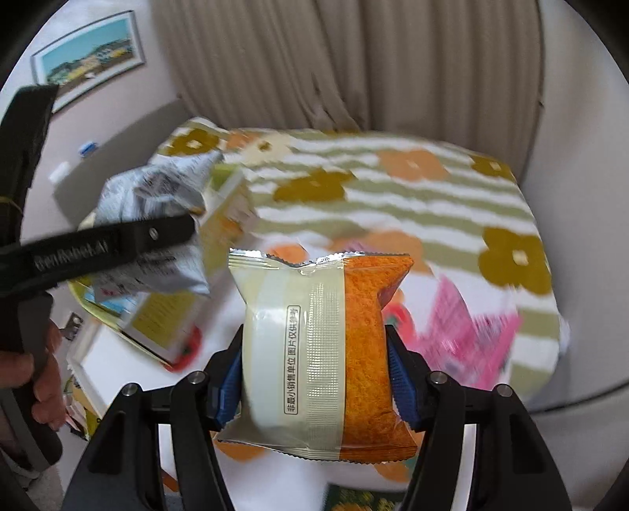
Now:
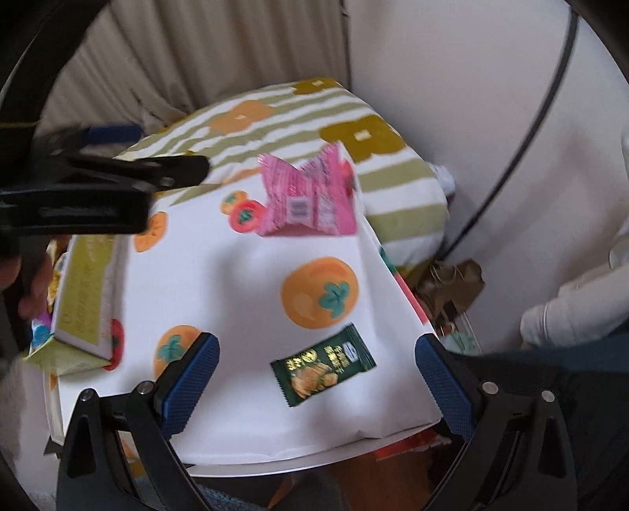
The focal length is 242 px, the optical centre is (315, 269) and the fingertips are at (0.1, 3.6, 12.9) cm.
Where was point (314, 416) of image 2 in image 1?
out of view
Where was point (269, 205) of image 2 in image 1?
[423, 340]
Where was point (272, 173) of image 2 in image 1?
[448, 312]
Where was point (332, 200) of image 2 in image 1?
[482, 373]
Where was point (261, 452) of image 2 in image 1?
out of view
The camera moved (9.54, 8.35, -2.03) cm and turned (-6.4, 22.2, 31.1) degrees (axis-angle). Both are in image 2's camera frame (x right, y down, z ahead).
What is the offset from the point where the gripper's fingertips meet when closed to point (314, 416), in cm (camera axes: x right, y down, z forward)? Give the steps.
Match in image 1: out of view, so can't triangulate
Depth by eye ≈ 19.9 cm
Right of the camera ≈ -0.1 cm
Down from the camera ≈ 14.0 cm
From the fingertips = (right, down, depth) - fingertips = (-0.1, 14.0, 19.9) - (0.1, 3.6, 12.9) = (-0.2, 10.4, 7.0) cm
Would closing now pinch that exact spot? no
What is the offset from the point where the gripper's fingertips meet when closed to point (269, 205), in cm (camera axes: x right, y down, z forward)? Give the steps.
Match in image 1: (423, 340)
Lens distortion: too large to triangulate
Depth by eye ≈ 28.3 cm
Right of the camera ≈ -5.6 cm
Down from the camera ≈ -7.7 cm
From the fingertips = (right, down, depth) - fingertips = (-5.6, -7.7, 28.3) - (0.1, 3.6, 12.9) = (-5.7, -11.3, 15.4) cm
Would closing now pinch that exact spot? no
